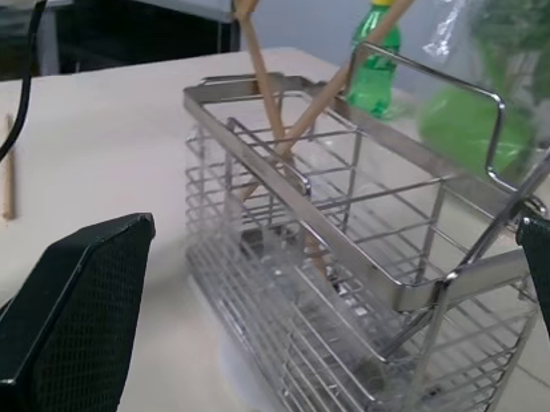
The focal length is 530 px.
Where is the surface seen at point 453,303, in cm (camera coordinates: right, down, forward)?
(6.1, 3.3, 18.1)

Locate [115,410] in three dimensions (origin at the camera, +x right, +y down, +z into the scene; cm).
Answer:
(-2.4, 3.1, 7.9)

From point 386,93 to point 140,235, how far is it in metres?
0.617

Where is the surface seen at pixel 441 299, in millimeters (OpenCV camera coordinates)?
(54, 30, 173)

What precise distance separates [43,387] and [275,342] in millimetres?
251

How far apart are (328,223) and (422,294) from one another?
2.02 inches

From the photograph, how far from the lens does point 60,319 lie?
0.207 ft

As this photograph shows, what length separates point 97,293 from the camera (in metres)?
0.074

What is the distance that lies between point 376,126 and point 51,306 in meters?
0.243

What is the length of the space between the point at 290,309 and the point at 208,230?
8.3 centimetres

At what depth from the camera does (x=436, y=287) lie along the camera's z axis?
17.1 centimetres

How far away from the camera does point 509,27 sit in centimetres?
37.9

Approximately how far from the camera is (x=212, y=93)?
0.295 metres

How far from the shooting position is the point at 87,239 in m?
0.079

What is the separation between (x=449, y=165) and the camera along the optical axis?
0.242 m

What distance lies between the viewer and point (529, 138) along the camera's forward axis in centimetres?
43.1

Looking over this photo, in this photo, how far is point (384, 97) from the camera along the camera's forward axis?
669 mm
